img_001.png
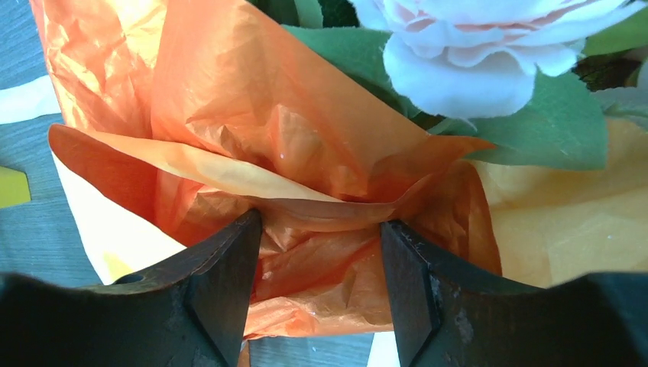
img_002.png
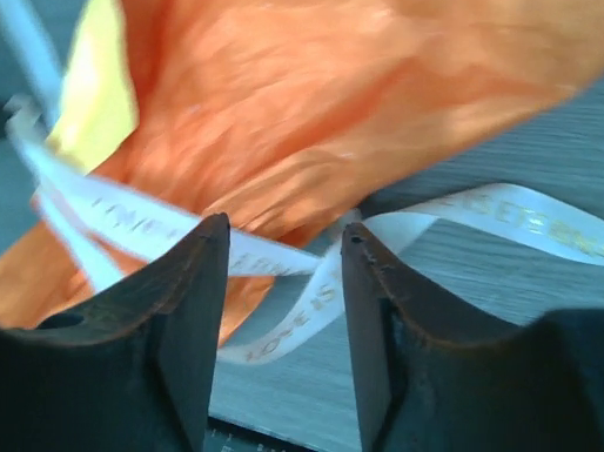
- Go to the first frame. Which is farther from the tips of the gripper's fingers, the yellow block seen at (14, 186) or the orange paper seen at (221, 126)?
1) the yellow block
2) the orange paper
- 1
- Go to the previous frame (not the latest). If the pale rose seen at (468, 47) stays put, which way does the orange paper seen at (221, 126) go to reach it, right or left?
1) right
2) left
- 1
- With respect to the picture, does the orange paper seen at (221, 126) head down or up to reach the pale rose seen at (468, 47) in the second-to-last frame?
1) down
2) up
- 2
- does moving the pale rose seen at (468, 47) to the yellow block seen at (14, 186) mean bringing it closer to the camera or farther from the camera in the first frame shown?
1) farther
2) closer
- 1
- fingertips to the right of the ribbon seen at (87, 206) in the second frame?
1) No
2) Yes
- 2
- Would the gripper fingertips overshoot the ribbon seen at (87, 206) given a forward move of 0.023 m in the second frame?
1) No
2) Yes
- 1
